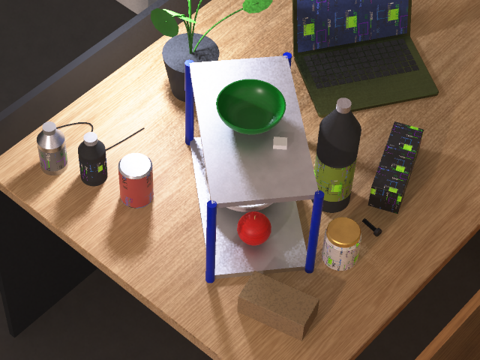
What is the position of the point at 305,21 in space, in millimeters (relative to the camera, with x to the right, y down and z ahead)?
(159, -384, 2900)

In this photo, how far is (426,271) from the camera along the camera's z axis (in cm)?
256.9

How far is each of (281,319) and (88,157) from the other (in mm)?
563

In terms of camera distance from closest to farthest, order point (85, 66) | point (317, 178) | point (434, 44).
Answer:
point (317, 178) < point (85, 66) < point (434, 44)

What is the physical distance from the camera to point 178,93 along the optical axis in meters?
2.836

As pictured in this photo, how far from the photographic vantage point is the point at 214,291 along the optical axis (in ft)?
8.267

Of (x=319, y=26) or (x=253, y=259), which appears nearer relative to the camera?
(x=253, y=259)

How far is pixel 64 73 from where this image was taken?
2.760 m

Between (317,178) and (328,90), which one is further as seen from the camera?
(328,90)

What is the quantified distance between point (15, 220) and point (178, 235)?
0.529m

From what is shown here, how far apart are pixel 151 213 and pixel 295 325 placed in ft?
1.443

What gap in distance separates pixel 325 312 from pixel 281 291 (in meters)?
0.112

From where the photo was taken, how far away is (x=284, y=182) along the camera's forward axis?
7.796 feet

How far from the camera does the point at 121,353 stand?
3.234 m

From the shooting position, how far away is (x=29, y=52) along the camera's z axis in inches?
155.12

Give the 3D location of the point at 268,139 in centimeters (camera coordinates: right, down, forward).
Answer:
(5.7, -8.2, 244.6)

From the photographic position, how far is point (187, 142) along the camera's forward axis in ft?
9.073
